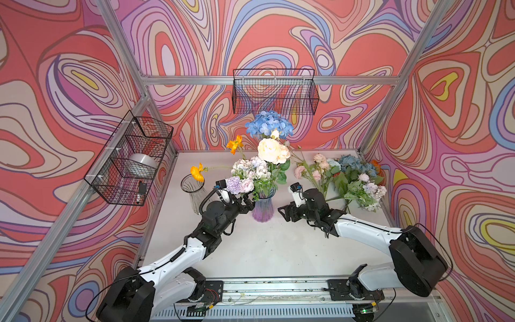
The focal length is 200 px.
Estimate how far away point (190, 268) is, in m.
0.682
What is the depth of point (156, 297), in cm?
48.6
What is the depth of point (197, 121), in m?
1.122
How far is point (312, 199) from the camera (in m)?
0.682
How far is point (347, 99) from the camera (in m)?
1.044
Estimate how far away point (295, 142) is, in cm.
124.5
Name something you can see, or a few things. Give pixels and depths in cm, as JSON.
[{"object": "small black device in basket", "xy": [143, 186], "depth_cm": 74.6}, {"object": "white tape roll", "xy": [142, 158], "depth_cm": 75.6}, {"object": "teal white bouquet", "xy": [356, 180], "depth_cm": 98.0}]
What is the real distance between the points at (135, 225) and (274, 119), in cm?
76.9
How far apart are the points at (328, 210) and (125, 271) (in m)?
0.607
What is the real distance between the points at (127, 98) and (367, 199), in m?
1.160
